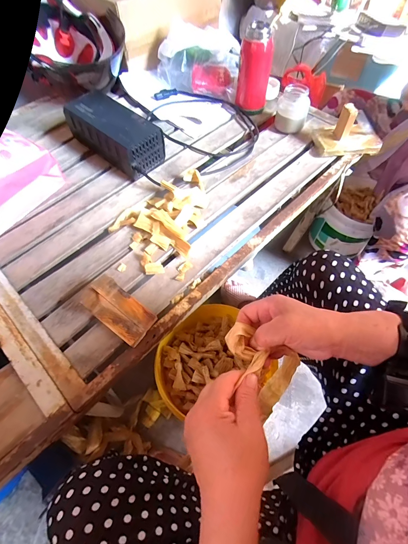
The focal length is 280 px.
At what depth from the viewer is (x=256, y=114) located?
2.442 ft

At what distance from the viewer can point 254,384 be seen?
278mm

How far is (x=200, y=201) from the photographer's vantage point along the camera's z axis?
0.602 metres

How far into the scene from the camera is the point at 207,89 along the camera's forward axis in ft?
2.426

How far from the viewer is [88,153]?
66.3cm

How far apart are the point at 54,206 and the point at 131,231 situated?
19.6cm

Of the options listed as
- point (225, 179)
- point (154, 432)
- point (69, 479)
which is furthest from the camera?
point (154, 432)

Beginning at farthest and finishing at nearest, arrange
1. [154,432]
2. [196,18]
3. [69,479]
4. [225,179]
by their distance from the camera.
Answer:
[196,18], [154,432], [225,179], [69,479]

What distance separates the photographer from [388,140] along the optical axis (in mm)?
809

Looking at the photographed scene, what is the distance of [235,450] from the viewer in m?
0.227

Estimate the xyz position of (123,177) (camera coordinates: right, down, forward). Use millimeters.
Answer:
(-187, -220, 640)

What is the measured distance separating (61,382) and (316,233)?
88.9 cm

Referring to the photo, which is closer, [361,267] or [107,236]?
[107,236]

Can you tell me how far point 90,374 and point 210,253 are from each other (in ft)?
0.966

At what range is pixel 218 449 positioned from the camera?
0.747ft

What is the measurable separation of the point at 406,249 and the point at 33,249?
0.851m

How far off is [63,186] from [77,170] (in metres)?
0.051

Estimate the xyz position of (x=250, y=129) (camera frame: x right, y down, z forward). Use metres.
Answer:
(0.122, -0.373, 0.721)

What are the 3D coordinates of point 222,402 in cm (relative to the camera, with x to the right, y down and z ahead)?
(1.7, 12.0, 25.5)

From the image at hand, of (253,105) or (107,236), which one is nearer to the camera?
(107,236)

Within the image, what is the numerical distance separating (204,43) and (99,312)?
86.8 cm

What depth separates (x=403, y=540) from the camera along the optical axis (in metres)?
0.176

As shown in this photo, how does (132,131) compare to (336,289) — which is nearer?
(336,289)
